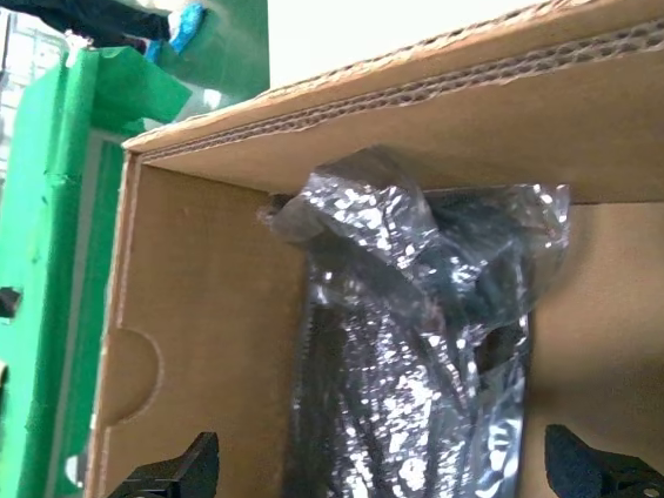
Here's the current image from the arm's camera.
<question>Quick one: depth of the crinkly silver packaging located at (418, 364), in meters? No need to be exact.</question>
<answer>Roughly 0.24 m.</answer>
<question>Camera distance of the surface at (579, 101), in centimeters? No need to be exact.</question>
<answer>The camera is 11 cm from the surface at (579, 101).</answer>
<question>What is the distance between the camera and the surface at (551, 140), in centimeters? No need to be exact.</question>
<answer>14 cm, roughly.</answer>
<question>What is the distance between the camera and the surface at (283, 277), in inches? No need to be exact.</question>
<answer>12 in.</answer>
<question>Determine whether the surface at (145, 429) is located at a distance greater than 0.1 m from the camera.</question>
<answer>yes</answer>
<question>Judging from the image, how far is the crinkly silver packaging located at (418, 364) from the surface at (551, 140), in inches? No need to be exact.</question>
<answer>5 in</answer>
